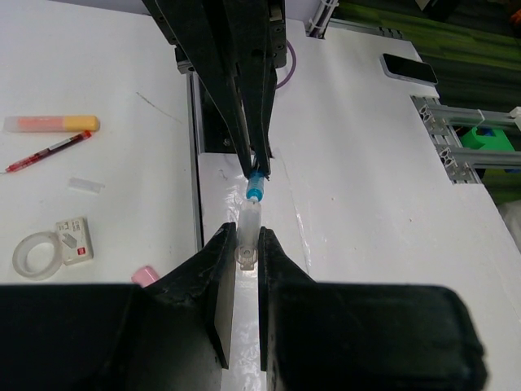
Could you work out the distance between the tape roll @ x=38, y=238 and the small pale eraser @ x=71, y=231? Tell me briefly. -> Around 3.4 cm.
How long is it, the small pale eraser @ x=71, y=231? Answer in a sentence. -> It's about 5.6 cm long.
